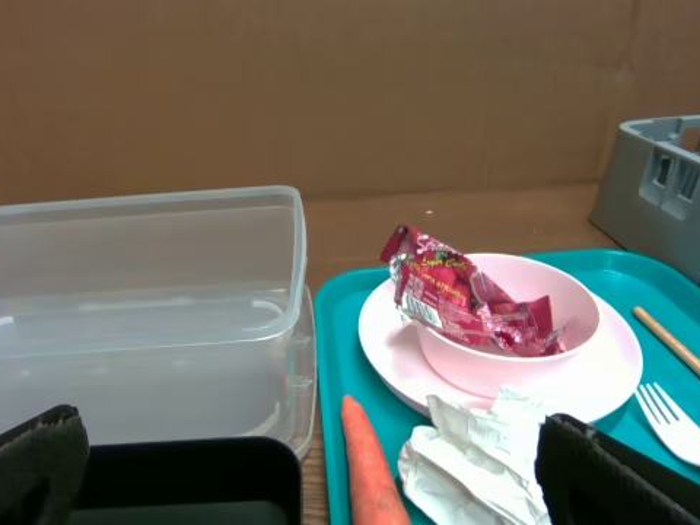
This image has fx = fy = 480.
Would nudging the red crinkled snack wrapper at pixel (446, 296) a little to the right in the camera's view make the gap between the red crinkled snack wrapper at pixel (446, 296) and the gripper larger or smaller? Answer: Larger
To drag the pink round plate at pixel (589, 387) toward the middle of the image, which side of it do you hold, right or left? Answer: Left
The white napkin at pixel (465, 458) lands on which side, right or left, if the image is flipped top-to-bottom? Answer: Right
